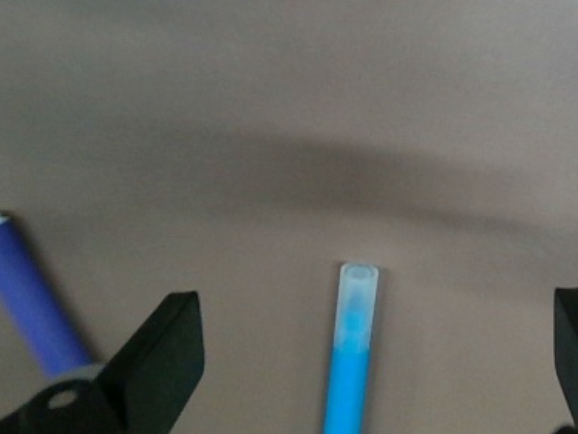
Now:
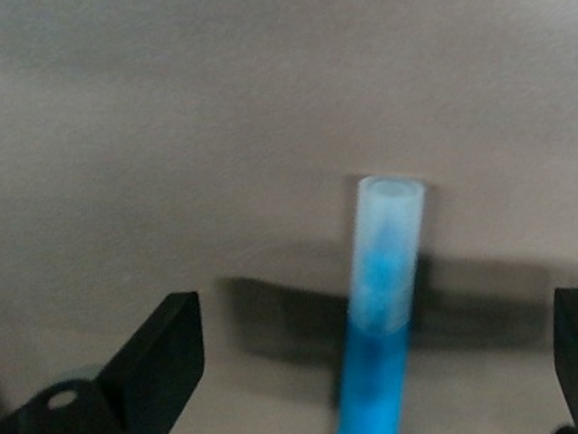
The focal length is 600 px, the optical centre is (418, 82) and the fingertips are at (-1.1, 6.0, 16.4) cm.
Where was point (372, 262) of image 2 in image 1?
[346, 314]
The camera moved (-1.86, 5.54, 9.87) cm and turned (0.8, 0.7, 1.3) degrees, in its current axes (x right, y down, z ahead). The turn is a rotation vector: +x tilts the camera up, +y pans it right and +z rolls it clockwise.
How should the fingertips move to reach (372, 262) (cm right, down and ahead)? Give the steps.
In image 1: (346, 314)
Lens distortion: small
Corrected for the turn = (346, 314) rotated by (-0.8, -0.7, -1.3) degrees = (344, 326)
Disparity in y = 326 - 262 = 64 px
Pixels from centre = 326 - 82 = 244 px
Depth = (focal length * move down - pixels from centre * move ahead) / disparity = (600 * 5.54 - 244 * 9.87) / 64 = (3324 - 2408.28) / 64 = 915.72 / 64 = 14.3 cm
Right of the camera = (x - centre x) * depth / focal length = (372 - 418) * 14.3 / 600 = -1.1 cm
Down from the camera = (y - centre y) * depth / focal length = (262 - 82) * 14.3 / 600 = 4.3 cm
From the fingertips = (right, down, depth) - fingertips = (-1.1, 4.3, 14.3) - (-1.1, 6.0, 16.4) = (0.0, -1.7, -2.1) cm
Would closing now pinch that exact spot? no
